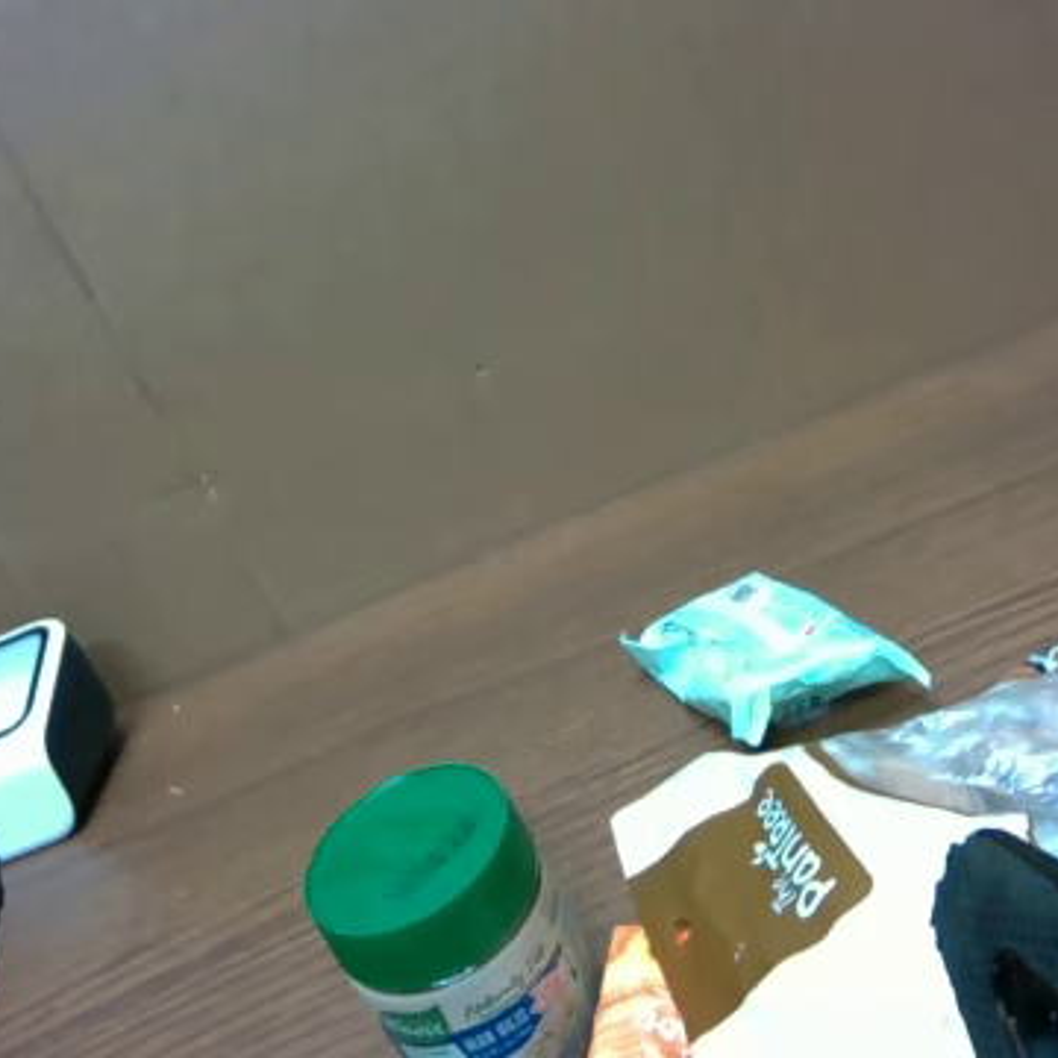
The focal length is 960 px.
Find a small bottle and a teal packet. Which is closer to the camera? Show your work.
Small bottle: at (436, 909), depth ≈ 25.1 cm
Teal packet: at (756, 650), depth ≈ 38.9 cm
Depths: 25.1 < 38.9
Closer to the camera: small bottle
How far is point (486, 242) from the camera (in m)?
0.576
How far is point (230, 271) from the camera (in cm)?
57.2
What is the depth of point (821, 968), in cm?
23.8
